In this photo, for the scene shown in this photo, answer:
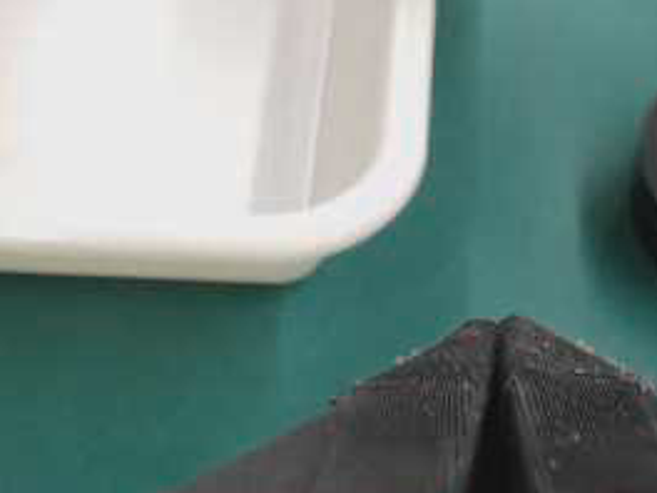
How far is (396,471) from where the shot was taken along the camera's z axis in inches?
4.14

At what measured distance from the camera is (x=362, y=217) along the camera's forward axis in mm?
290

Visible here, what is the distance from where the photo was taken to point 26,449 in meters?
0.289

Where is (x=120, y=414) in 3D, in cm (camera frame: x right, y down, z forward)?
(-3.8, 3.1, 29.4)

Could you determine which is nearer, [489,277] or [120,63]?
[489,277]

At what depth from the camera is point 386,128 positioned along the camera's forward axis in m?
0.299

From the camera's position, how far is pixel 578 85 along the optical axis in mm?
353

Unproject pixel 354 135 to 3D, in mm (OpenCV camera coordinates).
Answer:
(5, -22, 321)

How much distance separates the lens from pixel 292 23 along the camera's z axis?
365mm

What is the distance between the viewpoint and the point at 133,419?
0.293 meters

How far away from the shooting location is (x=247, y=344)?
0.999 ft

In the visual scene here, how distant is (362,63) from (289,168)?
2.7 cm

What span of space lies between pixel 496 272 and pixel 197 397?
65 millimetres

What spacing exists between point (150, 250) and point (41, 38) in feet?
0.303

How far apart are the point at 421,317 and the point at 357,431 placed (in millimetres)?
197

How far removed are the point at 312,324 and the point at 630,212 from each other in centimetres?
7.2

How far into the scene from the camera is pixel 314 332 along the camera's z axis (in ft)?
1.005

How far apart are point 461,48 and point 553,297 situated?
7.5cm

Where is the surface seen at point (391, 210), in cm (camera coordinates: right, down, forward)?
(1.2, -0.7, 29.2)

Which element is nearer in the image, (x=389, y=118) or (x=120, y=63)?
(x=389, y=118)
